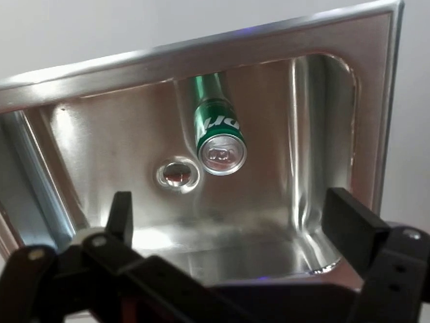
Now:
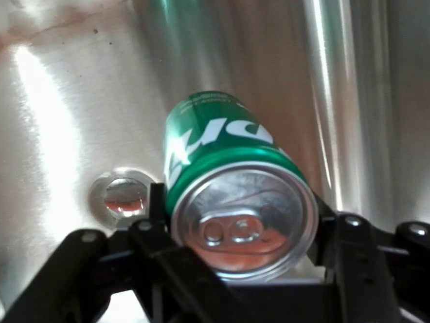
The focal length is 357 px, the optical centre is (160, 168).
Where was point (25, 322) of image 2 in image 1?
on the gripper
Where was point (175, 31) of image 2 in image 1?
[218, 95]
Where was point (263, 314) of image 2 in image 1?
on the gripper
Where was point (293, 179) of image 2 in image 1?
moved
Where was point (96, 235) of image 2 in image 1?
on the gripper
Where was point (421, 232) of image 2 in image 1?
on the gripper
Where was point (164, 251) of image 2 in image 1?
on the gripper
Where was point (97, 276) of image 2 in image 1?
on the gripper
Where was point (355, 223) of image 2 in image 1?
on the gripper
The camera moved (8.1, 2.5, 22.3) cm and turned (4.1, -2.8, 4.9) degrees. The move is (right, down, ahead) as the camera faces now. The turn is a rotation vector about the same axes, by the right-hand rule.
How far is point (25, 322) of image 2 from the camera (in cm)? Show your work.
Same point in image 1: it moves with the camera, so can't triangulate
Estimated depth ≈ 8.3 cm
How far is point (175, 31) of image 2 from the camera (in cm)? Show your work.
Same point in image 1: (218, 95)
Lens distortion: small
With the camera's turn undone = (218, 95) rotated by (-4.1, 2.8, -4.9) degrees = (230, 115)
Parallax in y = 115 - 31 = 84 px
Pixels from centre = 115 - 168 = -53 px
Depth = (focal length × move down - pixels from centre × move ahead) / parallax = (357 × 2.5 - (-53) × 22.3) / 84 = (892.5 - (-1181.9)) / 84 = 2074.4 / 84 = 24.7 cm
